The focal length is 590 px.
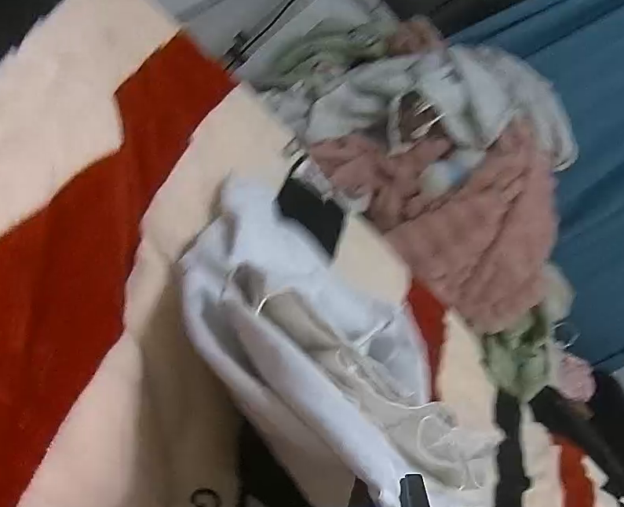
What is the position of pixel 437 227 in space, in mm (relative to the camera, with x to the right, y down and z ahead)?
(262, -58, 1218)

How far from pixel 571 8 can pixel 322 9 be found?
0.725 metres

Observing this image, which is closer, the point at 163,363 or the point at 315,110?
the point at 163,363

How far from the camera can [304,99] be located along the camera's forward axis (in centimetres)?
134.2

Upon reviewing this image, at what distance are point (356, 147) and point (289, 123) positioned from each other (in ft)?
0.530

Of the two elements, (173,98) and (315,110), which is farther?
(315,110)

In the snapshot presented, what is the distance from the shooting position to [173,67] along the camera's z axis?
1.780 ft

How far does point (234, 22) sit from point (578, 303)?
151.6 cm

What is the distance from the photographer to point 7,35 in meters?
0.318

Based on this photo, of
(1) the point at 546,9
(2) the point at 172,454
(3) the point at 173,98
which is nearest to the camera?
(2) the point at 172,454

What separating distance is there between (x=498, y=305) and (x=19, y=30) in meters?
1.238

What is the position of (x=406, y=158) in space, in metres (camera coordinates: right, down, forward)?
(0.208, -0.219, 1.310)

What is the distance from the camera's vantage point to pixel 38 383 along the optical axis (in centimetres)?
22.9

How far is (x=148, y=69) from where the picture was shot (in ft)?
1.648

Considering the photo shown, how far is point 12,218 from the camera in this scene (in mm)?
253

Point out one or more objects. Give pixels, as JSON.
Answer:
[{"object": "white garment", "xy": [298, 366]}]

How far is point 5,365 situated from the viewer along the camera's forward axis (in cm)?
21.8

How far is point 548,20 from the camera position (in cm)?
155.1
